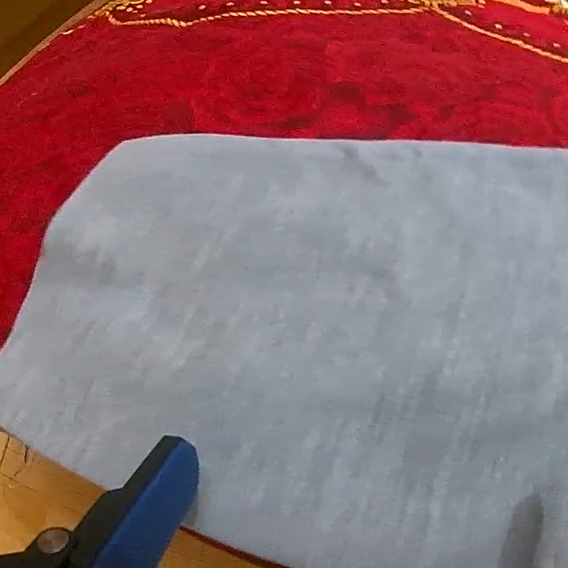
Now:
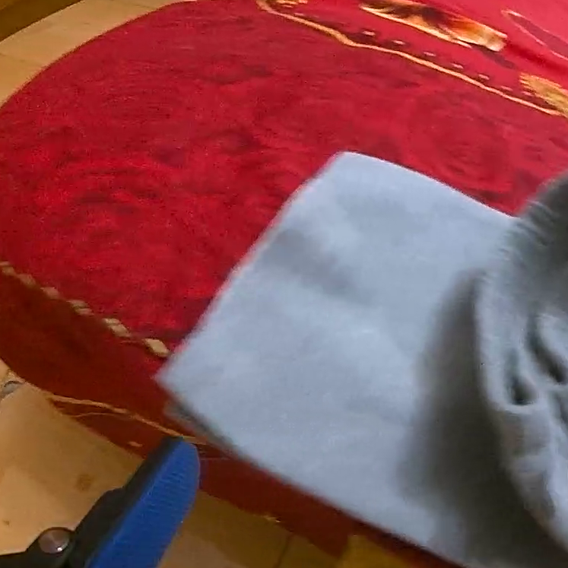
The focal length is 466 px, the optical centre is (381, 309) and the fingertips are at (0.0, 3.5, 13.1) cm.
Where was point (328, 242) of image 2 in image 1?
[88, 241]
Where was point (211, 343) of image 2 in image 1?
[6, 363]
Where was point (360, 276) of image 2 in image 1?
[123, 262]
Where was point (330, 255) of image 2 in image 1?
[91, 252]
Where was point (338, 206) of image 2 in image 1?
[96, 201]
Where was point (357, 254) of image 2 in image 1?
[120, 241]
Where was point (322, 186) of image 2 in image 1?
[84, 187]
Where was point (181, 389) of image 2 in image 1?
out of view
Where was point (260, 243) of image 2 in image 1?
[37, 261]
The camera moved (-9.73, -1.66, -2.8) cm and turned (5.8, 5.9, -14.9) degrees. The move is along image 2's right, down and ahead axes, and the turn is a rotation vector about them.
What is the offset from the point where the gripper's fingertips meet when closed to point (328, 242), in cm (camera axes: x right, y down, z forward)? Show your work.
Match in image 1: (88, 241)
Lens distortion: too large to triangulate
Depth by eye ~ 17.0 cm
Right of the camera = (x - centre x) * depth / focal length = (328 - 381) * 17.0 / 466 = -1.9 cm
Down from the camera = (y - centre y) * depth / focal length = (242 - 309) * 17.0 / 466 = -2.4 cm
From the fingertips = (right, down, depth) - fingertips = (-1.9, -2.4, 17.0) - (0.0, 3.5, 13.1) = (-1.9, -5.9, 3.9) cm
Is that point where the fingertips would close? no
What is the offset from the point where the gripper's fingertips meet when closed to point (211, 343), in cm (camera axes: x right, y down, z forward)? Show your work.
Match in image 1: (6, 363)
Lens distortion: too large to triangulate
Depth by eye ~ 14.1 cm
Right of the camera ~ -5.4 cm
Down from the camera ~ 1.1 cm
From the fingertips = (right, down, depth) - fingertips = (-5.4, 1.1, 14.1) - (0.0, 3.5, 13.1) = (-5.4, -2.4, 1.0) cm
Is that point where the fingertips would close? no
